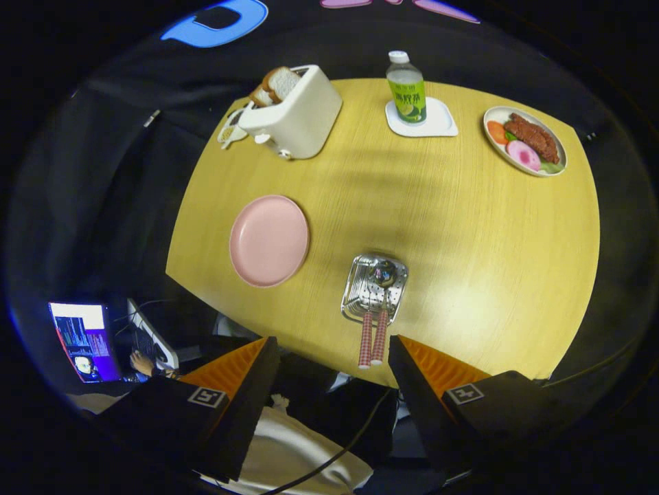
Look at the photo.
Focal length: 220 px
Please tell me whether the wooden table at (494, 261) or the pink plate at (269, 240) is farther from the camera.
Options: the pink plate | the wooden table
the pink plate
How much distance separates the camera from the coaster at (432, 124)?
Options: 45.5 inches | 25.1 inches | 13.9 inches
13.9 inches
what depth is the spot at pixel (436, 214) at
Options: 27.4 inches | 13.6 inches | 55.5 inches
13.6 inches
